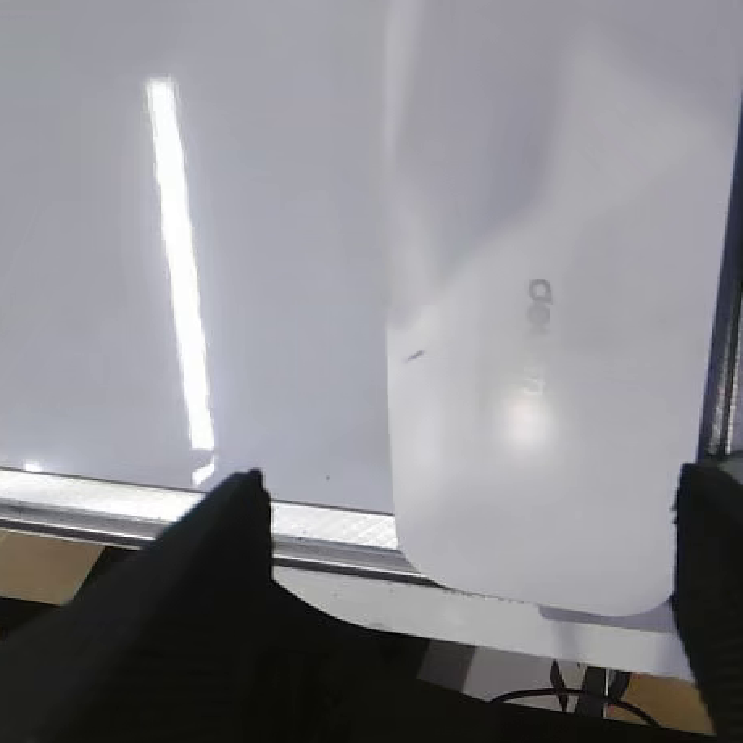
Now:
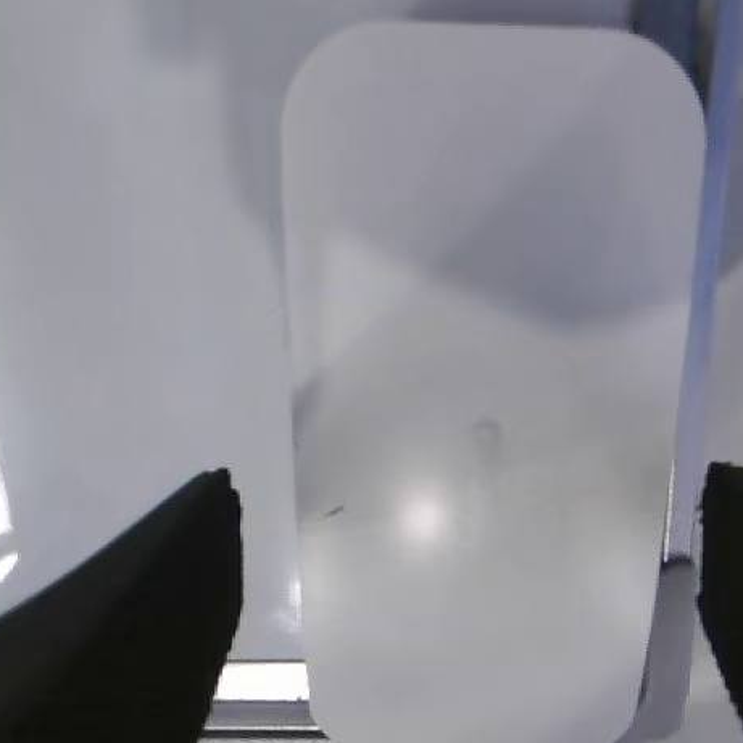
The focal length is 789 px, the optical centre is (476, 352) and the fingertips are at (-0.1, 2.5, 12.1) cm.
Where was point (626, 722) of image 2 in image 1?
[666, 591]
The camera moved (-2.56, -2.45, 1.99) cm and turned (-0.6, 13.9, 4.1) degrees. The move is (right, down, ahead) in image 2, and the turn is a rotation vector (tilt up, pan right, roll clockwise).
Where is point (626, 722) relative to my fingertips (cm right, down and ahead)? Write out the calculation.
Same point in image 1: (666, 591)
Lens distortion: small
With the camera's turn undone = (666, 591) rotated by (0.6, -13.9, -4.1) degrees = (487, 568)
Disparity in y = 568 - 722 = -154 px
Pixels from centre = 568 - 352 = 216 px
Depth = (focal length * move down - pixels from centre * move ahead) / disparity = (789 * (-2.45) - 216 * 1.99) / (-154) = (-1933.05 - 429.84) / (-154) = -2362.89 / (-154) = 15.3 cm
Right of the camera = (x - centre x) * depth / focal length = (626 - 476) * 15.3 / 789 = 2.9 cm
Down from the camera = (y - centre y) * depth / focal length = (722 - 352) * 15.3 / 789 = 7.2 cm
Offset = (right, down, depth) - fingertips = (2.9, 7.2, 15.3) - (-0.1, 2.5, 12.1) = (3.0, 4.7, 3.2) cm
Between the fingers? no
